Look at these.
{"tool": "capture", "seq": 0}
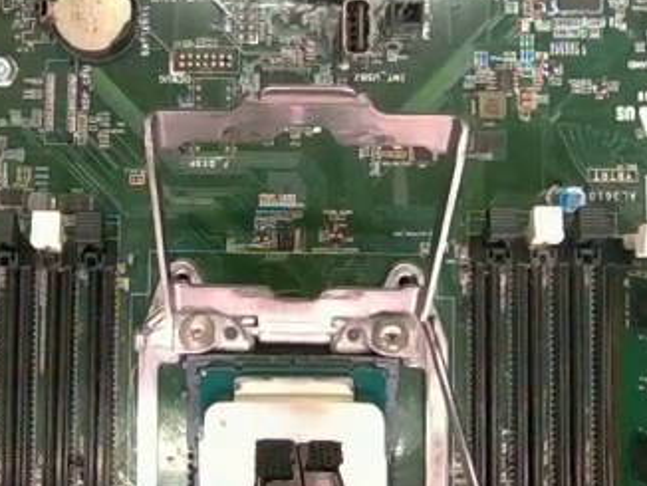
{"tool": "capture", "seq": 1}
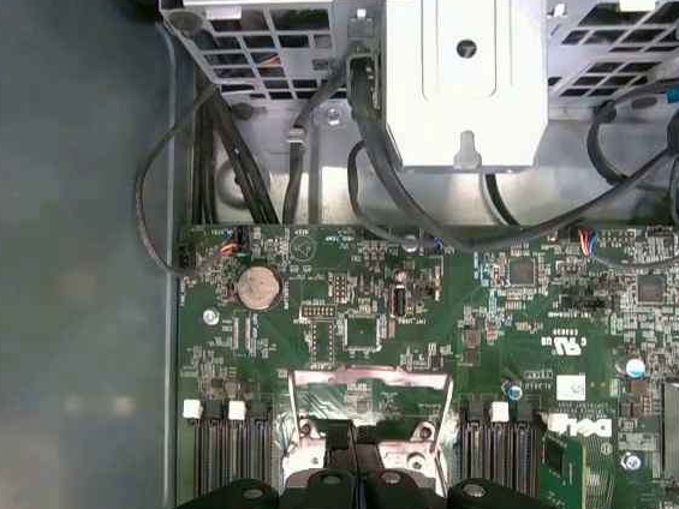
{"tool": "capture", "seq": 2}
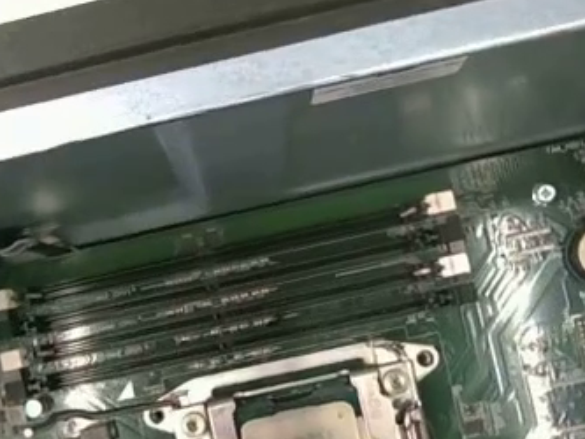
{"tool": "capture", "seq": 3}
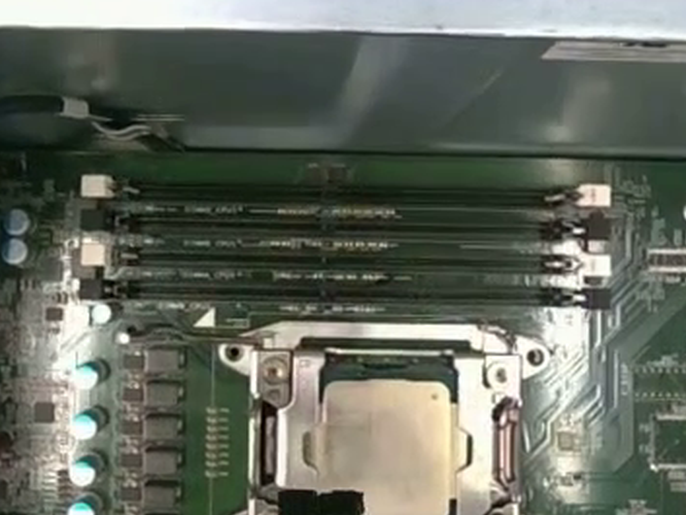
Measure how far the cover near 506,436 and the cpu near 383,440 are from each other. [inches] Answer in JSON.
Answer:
{"result_in": 1.5}
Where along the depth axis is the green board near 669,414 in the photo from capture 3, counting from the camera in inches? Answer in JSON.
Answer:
{"result_in": 10.0}
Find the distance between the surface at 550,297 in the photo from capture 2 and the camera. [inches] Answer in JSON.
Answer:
{"result_in": 9.8}
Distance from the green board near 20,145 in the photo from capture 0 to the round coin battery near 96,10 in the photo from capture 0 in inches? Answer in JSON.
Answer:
{"result_in": 1.5}
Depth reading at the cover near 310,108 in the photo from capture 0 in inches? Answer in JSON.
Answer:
{"result_in": 7.6}
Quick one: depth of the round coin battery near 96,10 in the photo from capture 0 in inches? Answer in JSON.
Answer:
{"result_in": 7.3}
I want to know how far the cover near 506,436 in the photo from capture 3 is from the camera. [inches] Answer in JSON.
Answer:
{"result_in": 9.5}
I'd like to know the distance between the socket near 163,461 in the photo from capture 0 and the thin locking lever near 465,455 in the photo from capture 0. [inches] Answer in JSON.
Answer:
{"result_in": 2.9}
